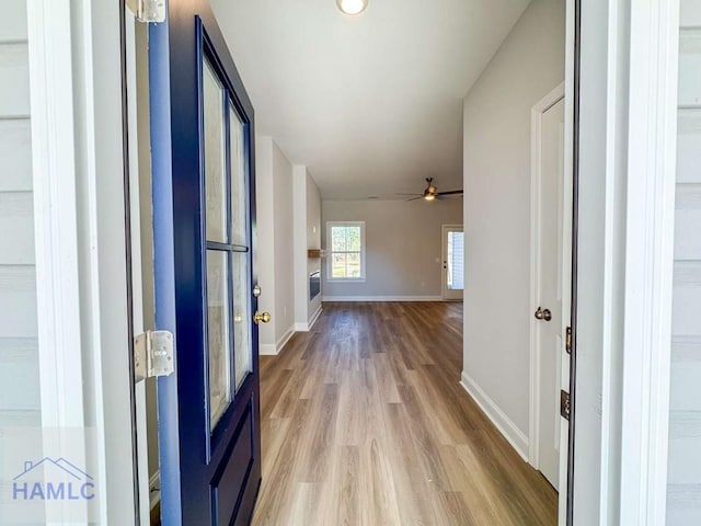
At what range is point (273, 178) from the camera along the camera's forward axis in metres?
3.78

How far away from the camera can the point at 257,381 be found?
5.11 feet

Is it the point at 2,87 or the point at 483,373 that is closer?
the point at 2,87

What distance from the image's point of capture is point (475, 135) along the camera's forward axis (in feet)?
8.09

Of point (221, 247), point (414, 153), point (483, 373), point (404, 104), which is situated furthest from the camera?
point (414, 153)

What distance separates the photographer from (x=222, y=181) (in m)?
1.16

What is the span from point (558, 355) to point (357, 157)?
378 cm

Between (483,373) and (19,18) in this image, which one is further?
(483,373)

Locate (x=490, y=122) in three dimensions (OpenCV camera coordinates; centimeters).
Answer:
(104, -105, 221)

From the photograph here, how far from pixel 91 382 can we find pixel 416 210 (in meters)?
7.82

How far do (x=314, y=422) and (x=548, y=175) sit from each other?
85.5 inches

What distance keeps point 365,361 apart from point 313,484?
194cm

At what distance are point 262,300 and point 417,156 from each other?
10.1ft

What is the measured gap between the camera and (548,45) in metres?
1.51

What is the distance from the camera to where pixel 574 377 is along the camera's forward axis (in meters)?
0.68

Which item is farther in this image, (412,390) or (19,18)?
(412,390)

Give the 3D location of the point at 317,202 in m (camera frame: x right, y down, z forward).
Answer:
(-0.72, -1.32, 6.43)

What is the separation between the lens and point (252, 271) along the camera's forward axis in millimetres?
1515

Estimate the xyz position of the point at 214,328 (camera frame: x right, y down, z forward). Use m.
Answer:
(-0.48, 0.23, 1.04)

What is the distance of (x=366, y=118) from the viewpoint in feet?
10.4

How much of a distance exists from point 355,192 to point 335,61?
483cm

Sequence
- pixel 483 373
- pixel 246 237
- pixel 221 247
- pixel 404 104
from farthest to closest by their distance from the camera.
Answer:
1. pixel 404 104
2. pixel 483 373
3. pixel 246 237
4. pixel 221 247

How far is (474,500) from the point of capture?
57.7 inches
